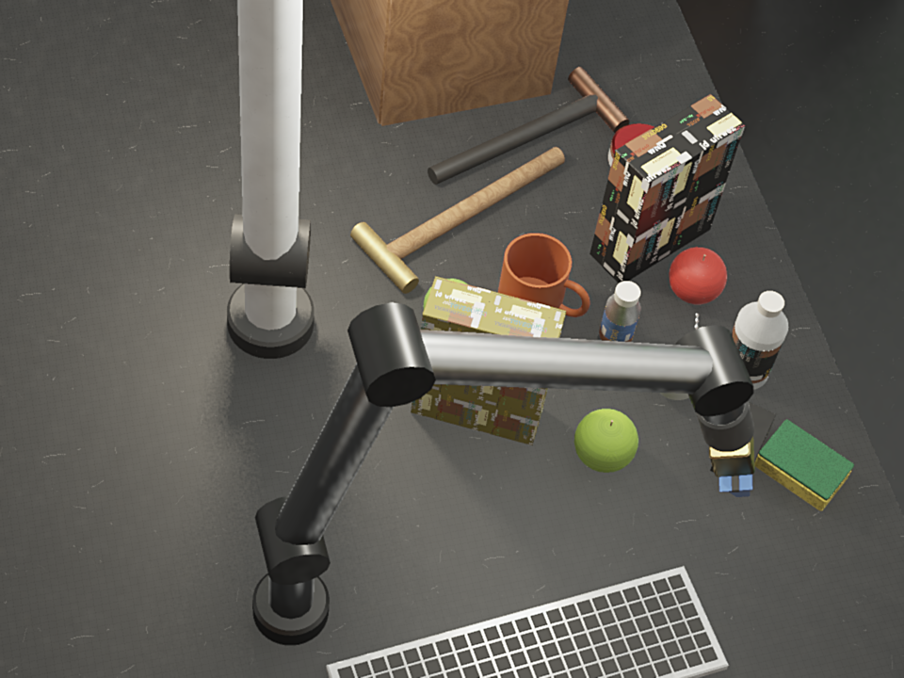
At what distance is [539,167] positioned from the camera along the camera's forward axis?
237.9 centimetres

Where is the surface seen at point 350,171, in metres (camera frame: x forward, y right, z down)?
(2.378, -0.136, -0.224)

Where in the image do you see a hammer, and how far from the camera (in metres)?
(537, 128), 2.418 metres

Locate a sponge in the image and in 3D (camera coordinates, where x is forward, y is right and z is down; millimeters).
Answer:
(803, 464), at (2139, 424, 152)

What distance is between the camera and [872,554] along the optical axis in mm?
2115

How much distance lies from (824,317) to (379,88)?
1.390 m

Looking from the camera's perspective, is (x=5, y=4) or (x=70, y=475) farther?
(x=5, y=4)

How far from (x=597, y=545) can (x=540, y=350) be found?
0.471 meters

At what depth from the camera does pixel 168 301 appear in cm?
223.4

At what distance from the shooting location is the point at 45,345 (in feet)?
7.161

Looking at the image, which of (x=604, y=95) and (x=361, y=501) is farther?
(x=604, y=95)

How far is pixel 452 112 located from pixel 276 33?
724mm

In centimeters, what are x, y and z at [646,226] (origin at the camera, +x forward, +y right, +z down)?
(222.3, 24.4, -14.1)

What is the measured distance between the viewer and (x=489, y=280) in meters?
2.296

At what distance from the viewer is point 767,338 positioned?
7.036ft

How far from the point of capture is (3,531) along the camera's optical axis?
2035 mm

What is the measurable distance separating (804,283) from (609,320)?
1.404m

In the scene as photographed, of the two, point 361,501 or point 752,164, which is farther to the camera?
point 752,164

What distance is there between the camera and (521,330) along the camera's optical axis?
199.8 cm
